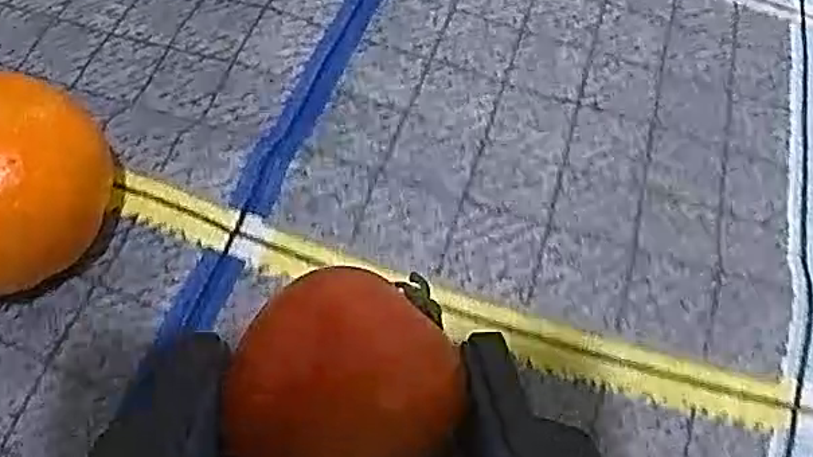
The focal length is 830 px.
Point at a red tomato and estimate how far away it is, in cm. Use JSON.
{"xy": [343, 403], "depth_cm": 9.8}
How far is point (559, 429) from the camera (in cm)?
9.2
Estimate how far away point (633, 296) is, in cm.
13.4
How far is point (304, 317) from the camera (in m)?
0.10
